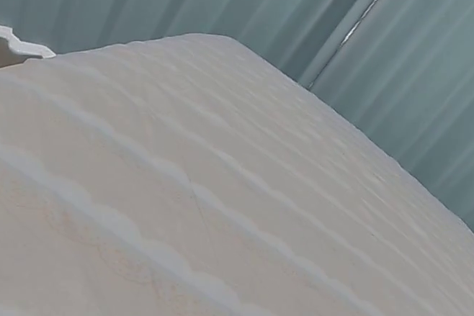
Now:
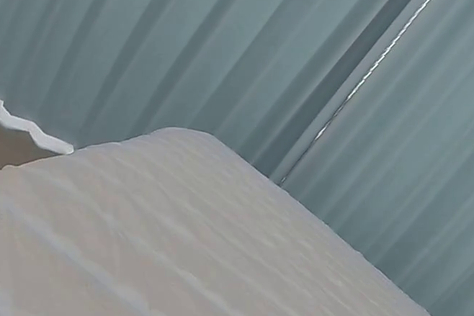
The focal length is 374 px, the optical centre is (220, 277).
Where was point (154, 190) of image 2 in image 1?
[181, 81]
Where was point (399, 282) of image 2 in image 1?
[432, 193]
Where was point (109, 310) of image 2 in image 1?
[147, 179]
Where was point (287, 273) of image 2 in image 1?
[324, 164]
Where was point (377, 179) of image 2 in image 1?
[410, 84]
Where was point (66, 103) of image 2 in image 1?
[78, 22]
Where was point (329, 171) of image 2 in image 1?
[359, 76]
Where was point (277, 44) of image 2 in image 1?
out of view
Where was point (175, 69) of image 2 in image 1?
out of view
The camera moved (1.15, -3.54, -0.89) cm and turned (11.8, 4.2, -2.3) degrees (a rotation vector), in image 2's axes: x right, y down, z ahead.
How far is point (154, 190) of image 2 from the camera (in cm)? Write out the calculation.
Match in image 1: (181, 81)
Lens distortion: too large to triangulate
Depth: about 42.7 cm
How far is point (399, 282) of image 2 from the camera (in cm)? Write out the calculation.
Match in image 1: (432, 193)
Lens distortion: too large to triangulate
Depth: about 143.2 cm
